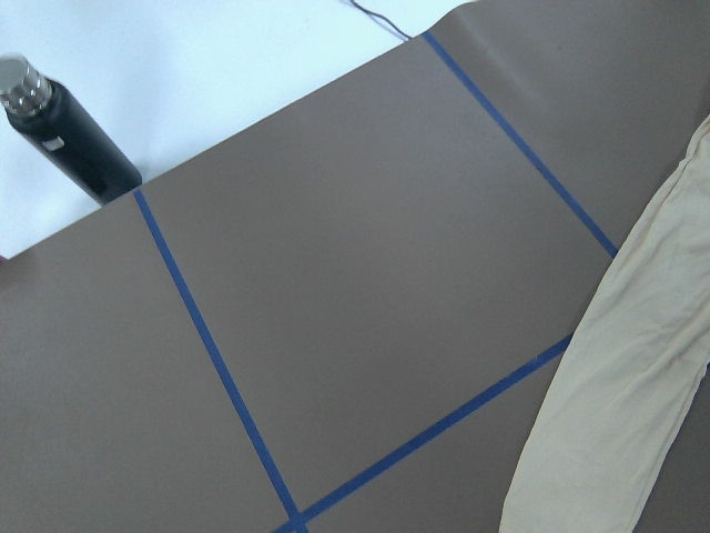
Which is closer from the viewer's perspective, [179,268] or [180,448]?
[180,448]

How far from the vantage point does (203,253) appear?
0.57 meters

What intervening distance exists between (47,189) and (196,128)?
0.22 metres

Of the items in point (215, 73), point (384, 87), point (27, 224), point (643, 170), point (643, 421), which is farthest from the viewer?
point (215, 73)

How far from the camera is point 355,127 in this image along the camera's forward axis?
609 mm

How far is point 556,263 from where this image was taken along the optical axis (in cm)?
52.8

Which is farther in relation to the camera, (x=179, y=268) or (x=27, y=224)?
(x=27, y=224)

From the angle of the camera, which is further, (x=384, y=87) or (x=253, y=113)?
(x=253, y=113)

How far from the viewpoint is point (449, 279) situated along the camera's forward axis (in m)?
0.53

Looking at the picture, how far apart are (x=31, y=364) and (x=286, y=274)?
0.28m

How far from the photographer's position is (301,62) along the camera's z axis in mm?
782

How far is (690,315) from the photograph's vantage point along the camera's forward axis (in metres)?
0.50

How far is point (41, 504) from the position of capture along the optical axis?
0.49 m

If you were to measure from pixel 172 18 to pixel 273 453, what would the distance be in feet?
2.34

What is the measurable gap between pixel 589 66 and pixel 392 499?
53.1 centimetres

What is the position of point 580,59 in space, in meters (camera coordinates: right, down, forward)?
(0.269, -0.251, 0.616)

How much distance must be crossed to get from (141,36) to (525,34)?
592mm

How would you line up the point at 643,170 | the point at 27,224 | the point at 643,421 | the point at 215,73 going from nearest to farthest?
the point at 643,421
the point at 643,170
the point at 27,224
the point at 215,73

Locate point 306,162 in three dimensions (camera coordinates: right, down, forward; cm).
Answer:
(-5.7, -12.4, 59.7)

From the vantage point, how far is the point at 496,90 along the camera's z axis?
0.61 metres

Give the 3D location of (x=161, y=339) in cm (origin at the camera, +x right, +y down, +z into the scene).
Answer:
(-20.2, 7.2, 53.6)

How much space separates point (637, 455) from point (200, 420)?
0.41 m

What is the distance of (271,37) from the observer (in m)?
0.80
